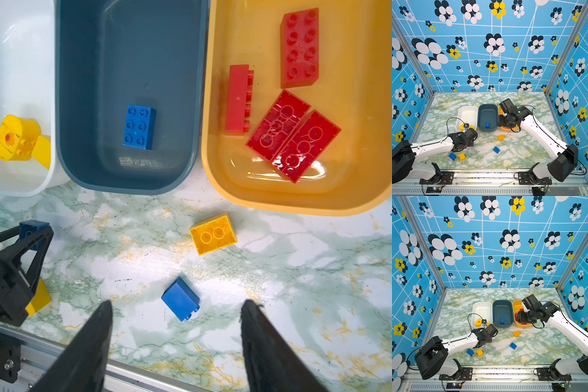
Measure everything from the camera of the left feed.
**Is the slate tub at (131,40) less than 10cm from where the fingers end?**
no

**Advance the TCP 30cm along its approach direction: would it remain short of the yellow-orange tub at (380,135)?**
no

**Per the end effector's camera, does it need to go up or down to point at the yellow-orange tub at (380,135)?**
That's a move up.

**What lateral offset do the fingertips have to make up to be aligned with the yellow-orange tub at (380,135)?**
About 18.8cm right.

